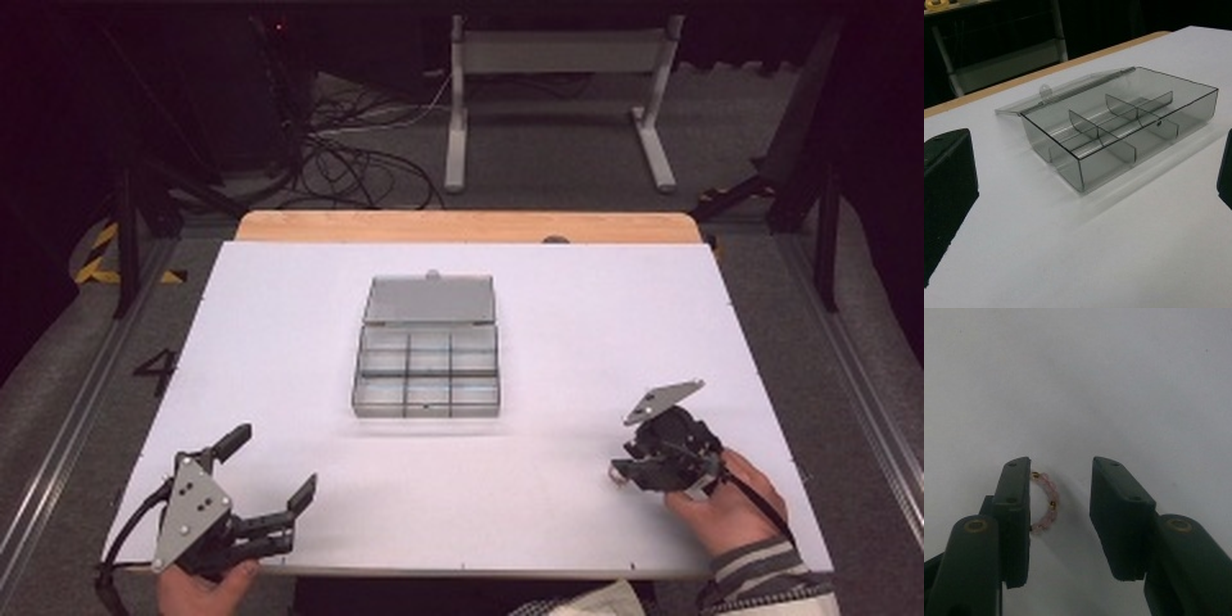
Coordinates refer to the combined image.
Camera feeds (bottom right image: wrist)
Where along the depth axis is the surface at (1088,393), counting from the camera (centimeters)? Roughly 13.2cm.
Estimate the camera's range to the surface at (968,433). (Unit: centimeters) Roughly 11.7cm.
I need the actual distance from the surface at (1088,393) to the surface at (979,330), not the on-screen one. (Unit: centimeters) Roughly 6.0cm.
does the surface at (1170,460) sit further than 30cm away from the lens
True or false? False.
Okay, the surface at (979,330) versus the surface at (1018,537): which one's closer to the camera? The surface at (1018,537).
Give me the range from the camera to the surface at (1063,403). (Unit: centimeters) Roughly 12.8cm.
Estimate the distance from the camera to the surface at (977,483). (Unit: centimeters) Roughly 11.4cm.
